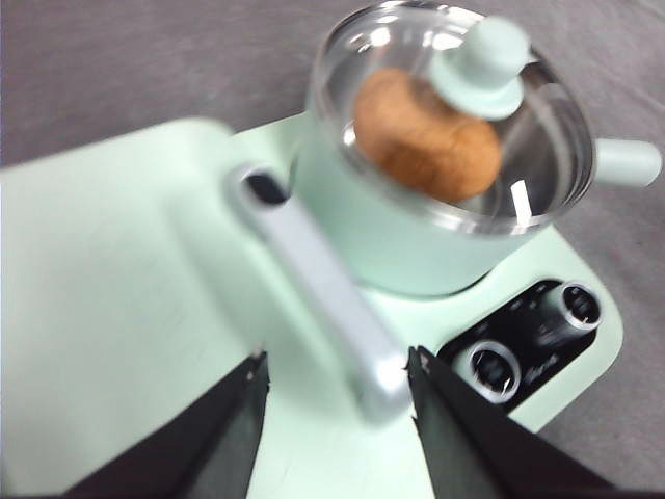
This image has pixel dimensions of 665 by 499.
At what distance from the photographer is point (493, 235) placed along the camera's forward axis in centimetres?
22.4

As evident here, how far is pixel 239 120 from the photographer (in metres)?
0.395

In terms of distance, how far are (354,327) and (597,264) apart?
314 millimetres

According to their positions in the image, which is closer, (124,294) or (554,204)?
(124,294)

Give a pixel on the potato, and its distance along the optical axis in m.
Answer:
[424,132], 0.255 m

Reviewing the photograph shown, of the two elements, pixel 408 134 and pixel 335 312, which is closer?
pixel 335 312

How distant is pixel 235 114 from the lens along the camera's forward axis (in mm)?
397

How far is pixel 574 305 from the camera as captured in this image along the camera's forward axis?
29.9cm

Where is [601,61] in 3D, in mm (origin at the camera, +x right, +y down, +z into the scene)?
(315, -228, 573)

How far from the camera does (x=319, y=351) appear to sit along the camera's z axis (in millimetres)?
225

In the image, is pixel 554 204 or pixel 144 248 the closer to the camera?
pixel 144 248

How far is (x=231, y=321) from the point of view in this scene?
223mm

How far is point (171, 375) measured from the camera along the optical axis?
0.206 metres

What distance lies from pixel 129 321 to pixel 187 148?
105 mm

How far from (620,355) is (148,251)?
1.181 ft

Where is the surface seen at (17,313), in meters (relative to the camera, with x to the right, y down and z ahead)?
(-0.139, 0.027, 0.204)

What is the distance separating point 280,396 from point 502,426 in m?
0.146

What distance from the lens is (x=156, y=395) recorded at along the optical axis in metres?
0.201
